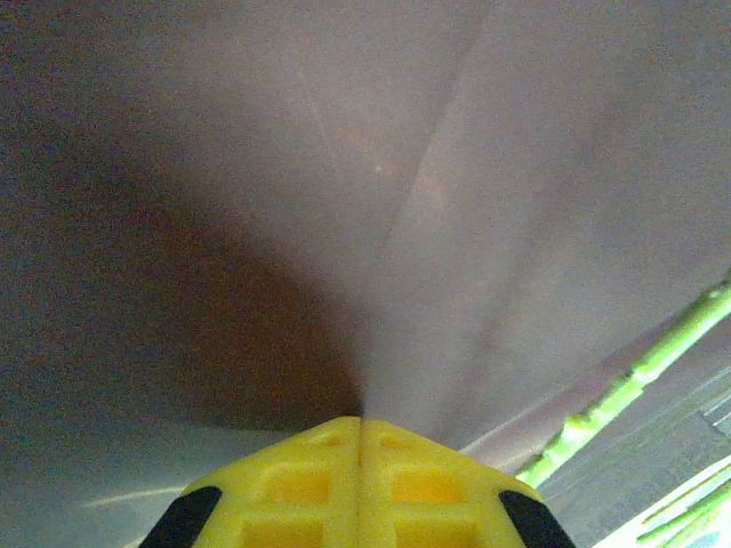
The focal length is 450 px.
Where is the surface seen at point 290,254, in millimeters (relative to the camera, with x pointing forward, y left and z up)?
(63, 9, 3)

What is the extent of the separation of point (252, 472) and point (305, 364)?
0.064ft

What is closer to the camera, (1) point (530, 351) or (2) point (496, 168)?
(2) point (496, 168)

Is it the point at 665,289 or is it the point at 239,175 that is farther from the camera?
the point at 665,289

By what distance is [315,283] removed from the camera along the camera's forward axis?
69 mm

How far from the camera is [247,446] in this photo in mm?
88

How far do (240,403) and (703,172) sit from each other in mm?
106

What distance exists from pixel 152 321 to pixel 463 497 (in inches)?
2.03

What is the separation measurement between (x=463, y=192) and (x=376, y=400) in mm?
49

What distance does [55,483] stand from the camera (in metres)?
0.074

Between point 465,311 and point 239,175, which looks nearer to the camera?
point 239,175

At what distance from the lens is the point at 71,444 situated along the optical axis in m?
0.071

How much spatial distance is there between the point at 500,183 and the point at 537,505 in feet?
0.155

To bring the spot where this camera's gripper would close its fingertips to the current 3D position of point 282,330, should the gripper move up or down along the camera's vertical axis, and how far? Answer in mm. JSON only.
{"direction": "up", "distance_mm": 26}

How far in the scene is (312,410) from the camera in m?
0.089

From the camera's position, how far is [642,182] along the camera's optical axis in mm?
88

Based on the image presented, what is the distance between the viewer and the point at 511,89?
6.1cm

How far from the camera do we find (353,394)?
0.091 metres

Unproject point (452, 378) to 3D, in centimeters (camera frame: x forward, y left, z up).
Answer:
(10.3, -2.2, -2.3)

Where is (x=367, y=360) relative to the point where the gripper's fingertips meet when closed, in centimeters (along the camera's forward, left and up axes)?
(-0.8, -0.1, 1.9)

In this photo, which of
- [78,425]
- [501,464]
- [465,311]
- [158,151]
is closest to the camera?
[158,151]

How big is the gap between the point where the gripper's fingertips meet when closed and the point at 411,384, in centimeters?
1.6

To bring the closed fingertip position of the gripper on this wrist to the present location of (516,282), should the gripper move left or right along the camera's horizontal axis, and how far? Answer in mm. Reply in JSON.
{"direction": "right", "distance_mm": 31}

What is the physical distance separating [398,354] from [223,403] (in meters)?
0.034

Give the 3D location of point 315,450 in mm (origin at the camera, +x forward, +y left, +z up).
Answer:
(76, 7, -29)

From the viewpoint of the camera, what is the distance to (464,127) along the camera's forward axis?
0.062 m

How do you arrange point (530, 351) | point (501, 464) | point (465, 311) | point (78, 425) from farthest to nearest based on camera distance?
point (501, 464) → point (530, 351) → point (465, 311) → point (78, 425)
